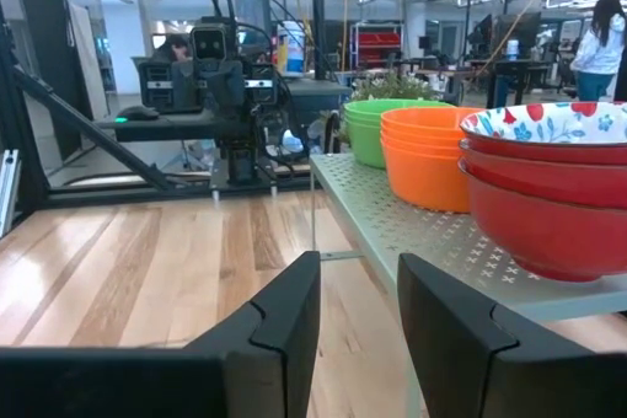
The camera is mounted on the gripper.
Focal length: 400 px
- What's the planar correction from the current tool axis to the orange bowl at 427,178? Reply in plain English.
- It's 7.1 centimeters right and 3.7 centimeters down.
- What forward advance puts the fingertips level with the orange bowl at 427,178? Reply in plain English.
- Around 19.7 centimeters to go.
